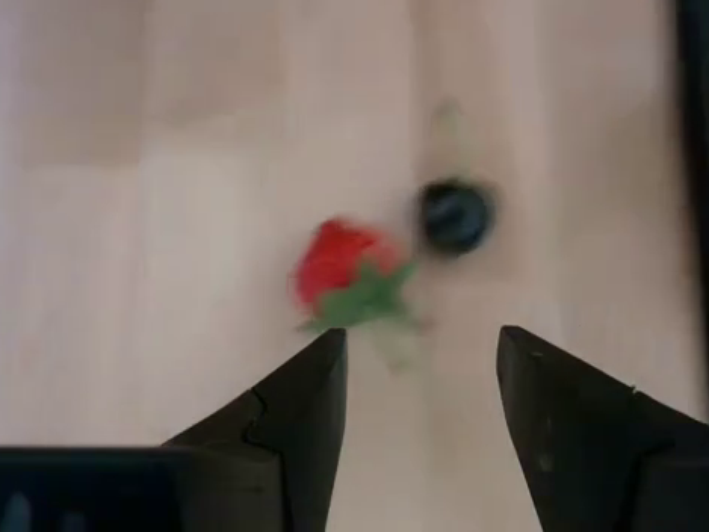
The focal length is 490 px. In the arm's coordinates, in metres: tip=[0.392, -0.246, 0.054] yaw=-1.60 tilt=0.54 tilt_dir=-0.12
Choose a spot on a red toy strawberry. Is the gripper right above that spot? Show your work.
Red toy strawberry: at (352, 274)
Spot straight below the gripper: (388, 352)
Offset right in the image ≈ -0.013 m
Offset up in the image ≈ 0.022 m
Image right, in the arm's axes = (cos(yaw), sin(yaw)) = (cos(-1.60), sin(-1.60)) = (-0.029, -1.000)
Image up, in the arm's axes = (-sin(yaw), cos(yaw)) = (1.000, -0.029)
Move = offset right * image right + offset up * image up = -0.013 * (-0.029, -1.000) + 0.022 * (1.000, -0.029) = (0.022, 0.012) m
Goal = tip + move = (0.392, -0.246) + (0.022, 0.012) = (0.414, -0.234) m
Length of the move = sqrt(0.022^2 + 0.012^2) = 0.025 m
Lined up (within 0.02 m)? 0.025 >= 0.02, so no
